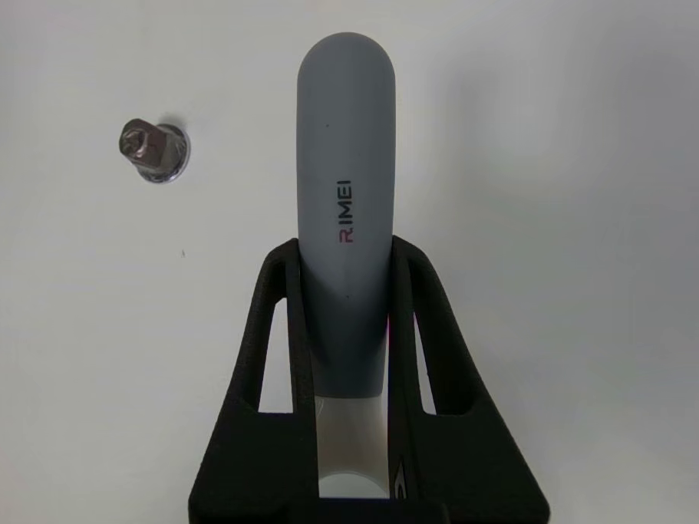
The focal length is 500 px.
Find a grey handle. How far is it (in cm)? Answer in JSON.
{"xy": [344, 100], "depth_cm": 12.4}
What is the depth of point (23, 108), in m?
0.39
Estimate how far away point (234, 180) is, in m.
0.33
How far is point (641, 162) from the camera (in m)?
0.27
